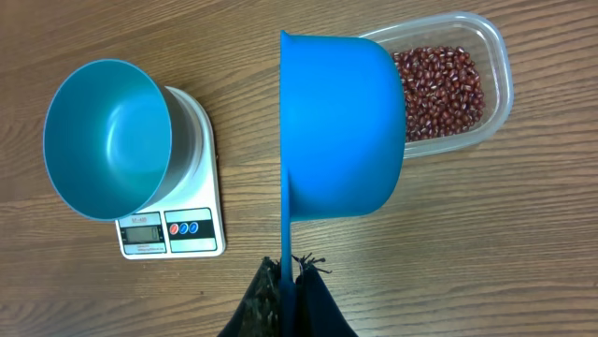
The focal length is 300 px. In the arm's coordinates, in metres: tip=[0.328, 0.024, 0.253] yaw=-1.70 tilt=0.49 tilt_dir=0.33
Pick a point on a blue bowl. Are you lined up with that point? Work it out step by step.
Blue bowl: pixel (115, 148)
Where the gripper would land: (349, 200)
Gap right in the image ~ -0.293 m
Gap up in the image ~ 0.060 m
Image right, in the arm's axes = (cos(yaw), sin(yaw)) = (cos(-1.70), sin(-1.70)) = (-0.129, -0.992)
Image up, in the arm's axes = (-sin(yaw), cos(yaw)) = (0.992, -0.129)
Move = gap right * image right + gap up * image up = -0.293 * (-0.129, -0.992) + 0.060 * (0.992, -0.129) = (0.097, 0.283) m
Target = tip + move = (0.328, 0.024) + (0.097, 0.283) = (0.425, 0.307) m
Distance to move = sqrt(0.097**2 + 0.283**2) = 0.299 m
Lined up (within 0.02 m)? 0.299 >= 0.02, so no
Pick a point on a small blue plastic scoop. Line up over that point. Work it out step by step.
Small blue plastic scoop: pixel (341, 88)
Where the gripper would land: (349, 200)
Gap right in the image ~ 0.013 m, ignoring height (the point only appears left of the landing spot because of the viewpoint)
Gap up in the image ~ 0.059 m
Image right, in the arm's axes = (cos(yaw), sin(yaw)) = (cos(-1.70), sin(-1.70)) = (-0.129, -0.992)
Image up, in the arm's axes = (-sin(yaw), cos(yaw)) = (0.992, -0.129)
Move = gap right * image right + gap up * image up = 0.013 * (-0.129, -0.992) + 0.059 * (0.992, -0.129) = (0.057, -0.021) m
Target = tip + move = (0.328, 0.024) + (0.057, -0.021) = (0.385, 0.003) m
Distance to move = sqrt(0.057**2 + (-0.021)**2) = 0.061 m
Lined up to begin with (within 0.02 m)? 0.061 >= 0.02, so no
